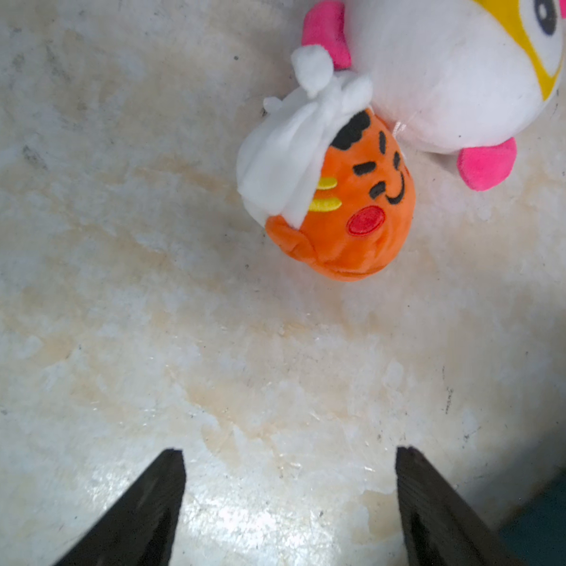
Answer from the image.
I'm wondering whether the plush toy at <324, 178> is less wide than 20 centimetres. yes
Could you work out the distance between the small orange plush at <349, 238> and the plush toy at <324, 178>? 2.8 centimetres
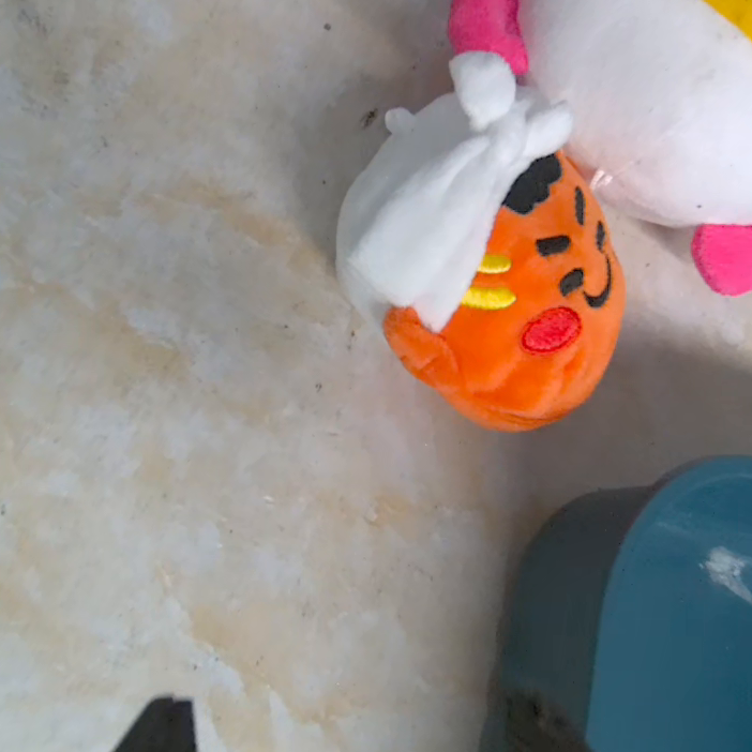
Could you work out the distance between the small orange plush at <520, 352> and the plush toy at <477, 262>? 2.6 centimetres
